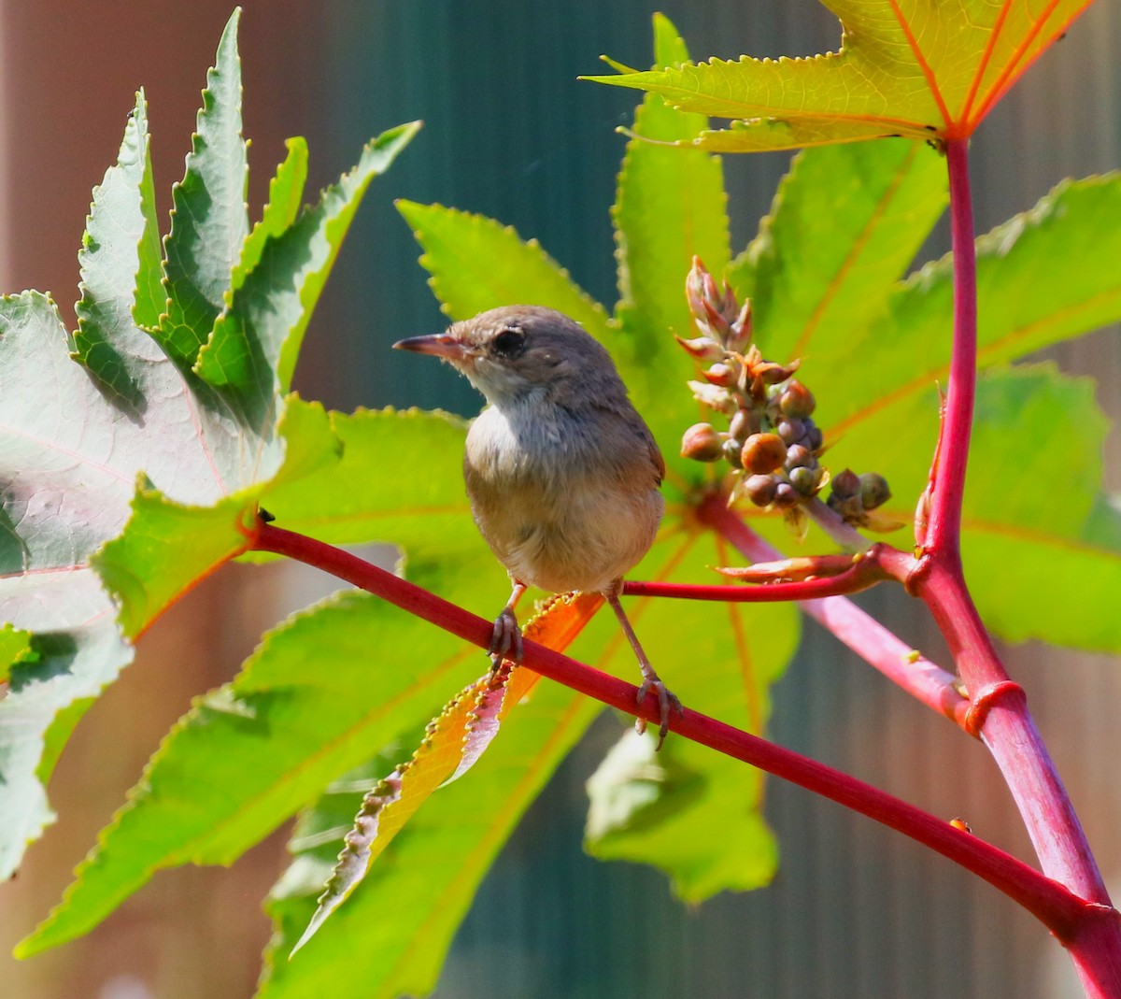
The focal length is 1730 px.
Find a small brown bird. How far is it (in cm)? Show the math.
Position in the image: (555, 463)
Edges: (504, 308), (659, 746)
Size in pixels = √((659 - 504)² + (746 - 308)²) = 465 px
Physical size ≈ 11.6 cm
Distance from the camera = focal length · physical size / size in pixels = 1730 · 11.6 / 465 = 43.2 cm
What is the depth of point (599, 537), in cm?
41.5
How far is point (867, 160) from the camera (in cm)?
43.5
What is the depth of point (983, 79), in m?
0.35
